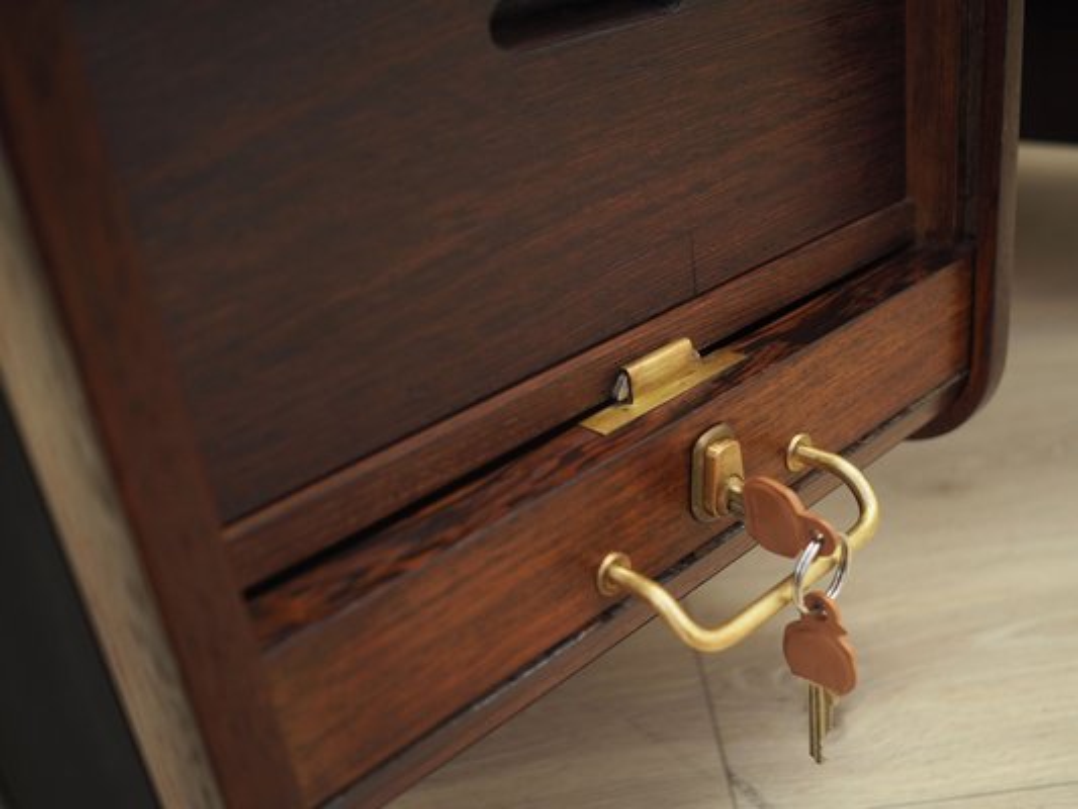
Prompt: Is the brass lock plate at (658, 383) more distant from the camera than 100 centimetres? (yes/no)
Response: No

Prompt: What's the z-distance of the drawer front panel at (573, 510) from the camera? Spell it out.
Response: Fifty-seven centimetres

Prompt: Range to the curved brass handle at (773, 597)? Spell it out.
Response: Fifty-eight centimetres

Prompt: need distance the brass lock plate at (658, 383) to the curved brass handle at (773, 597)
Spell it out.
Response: Nine centimetres

